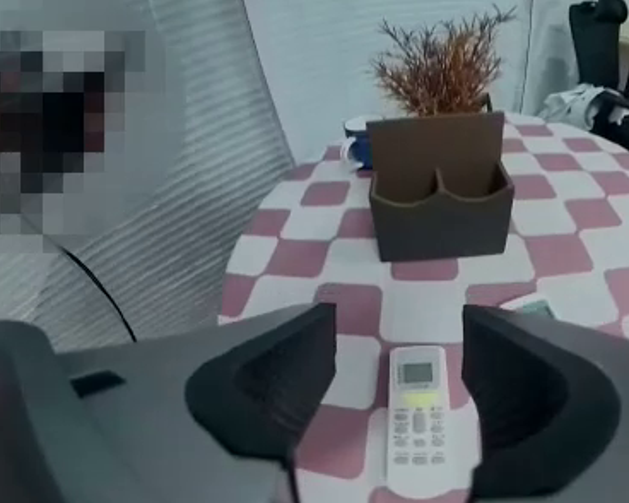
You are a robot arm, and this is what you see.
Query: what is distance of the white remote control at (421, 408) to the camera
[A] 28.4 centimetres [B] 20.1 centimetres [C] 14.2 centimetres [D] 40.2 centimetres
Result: [B]
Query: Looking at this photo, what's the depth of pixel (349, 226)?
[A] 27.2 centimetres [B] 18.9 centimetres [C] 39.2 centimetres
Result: [C]
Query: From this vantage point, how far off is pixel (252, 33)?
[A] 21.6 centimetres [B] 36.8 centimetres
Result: [B]
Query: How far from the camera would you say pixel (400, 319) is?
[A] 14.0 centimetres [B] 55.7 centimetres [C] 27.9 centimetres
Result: [C]
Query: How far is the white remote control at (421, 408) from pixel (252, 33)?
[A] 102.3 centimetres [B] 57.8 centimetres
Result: [B]
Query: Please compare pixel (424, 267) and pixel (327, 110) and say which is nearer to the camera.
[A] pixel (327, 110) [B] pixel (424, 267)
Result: [B]
